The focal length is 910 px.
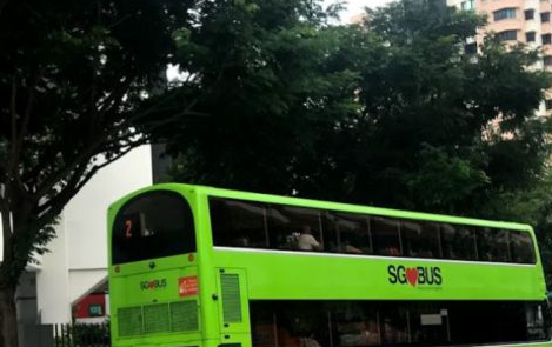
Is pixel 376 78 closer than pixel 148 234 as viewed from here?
No

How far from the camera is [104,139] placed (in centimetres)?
1975

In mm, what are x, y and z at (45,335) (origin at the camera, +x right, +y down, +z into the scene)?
(-5816, 4088, 22714)

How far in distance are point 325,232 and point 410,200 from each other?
22.9 ft

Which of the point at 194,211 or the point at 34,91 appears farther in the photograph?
the point at 34,91

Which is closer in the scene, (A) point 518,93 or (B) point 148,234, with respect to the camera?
(B) point 148,234

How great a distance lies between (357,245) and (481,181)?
7517 millimetres

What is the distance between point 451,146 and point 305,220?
8.78 m

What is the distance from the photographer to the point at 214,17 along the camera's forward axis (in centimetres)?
1632

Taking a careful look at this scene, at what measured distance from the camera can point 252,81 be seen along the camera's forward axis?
1663 cm

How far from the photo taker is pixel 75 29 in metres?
16.0

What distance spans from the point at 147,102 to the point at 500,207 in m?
14.5

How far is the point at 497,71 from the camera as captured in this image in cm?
2538

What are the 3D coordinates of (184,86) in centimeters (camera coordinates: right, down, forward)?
(-180, -169, 1807)

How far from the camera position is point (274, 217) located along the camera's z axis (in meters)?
16.4

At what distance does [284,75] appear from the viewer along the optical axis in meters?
17.1

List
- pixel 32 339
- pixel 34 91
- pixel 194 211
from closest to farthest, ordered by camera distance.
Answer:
pixel 194 211 → pixel 34 91 → pixel 32 339

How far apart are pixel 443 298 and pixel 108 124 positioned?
8.19 metres

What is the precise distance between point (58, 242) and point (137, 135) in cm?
1718

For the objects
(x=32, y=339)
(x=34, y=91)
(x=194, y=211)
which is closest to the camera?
(x=194, y=211)

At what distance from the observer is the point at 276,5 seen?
16935 mm

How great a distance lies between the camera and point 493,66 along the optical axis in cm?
2540

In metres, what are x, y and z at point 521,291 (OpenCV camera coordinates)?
(6.13, 2.93, 22.60)
